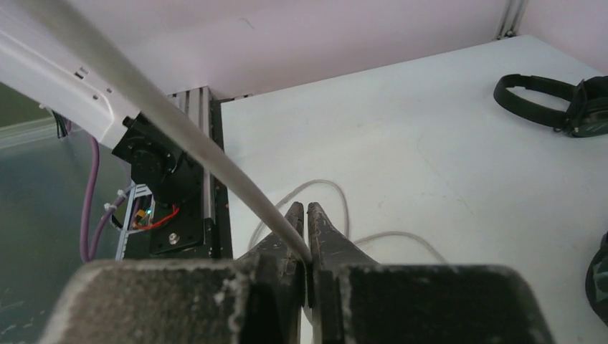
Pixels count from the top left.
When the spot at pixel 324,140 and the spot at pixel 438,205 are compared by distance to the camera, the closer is the spot at pixel 438,205.
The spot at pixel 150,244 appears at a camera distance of 40.6 centimetres.
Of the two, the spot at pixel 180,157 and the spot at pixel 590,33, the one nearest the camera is the spot at pixel 180,157.
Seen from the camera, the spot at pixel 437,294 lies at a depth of 3.2 centimetres.
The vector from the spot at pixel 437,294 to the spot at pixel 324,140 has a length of 49.5 centimetres.
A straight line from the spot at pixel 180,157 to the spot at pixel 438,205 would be 34.8 centimetres long.
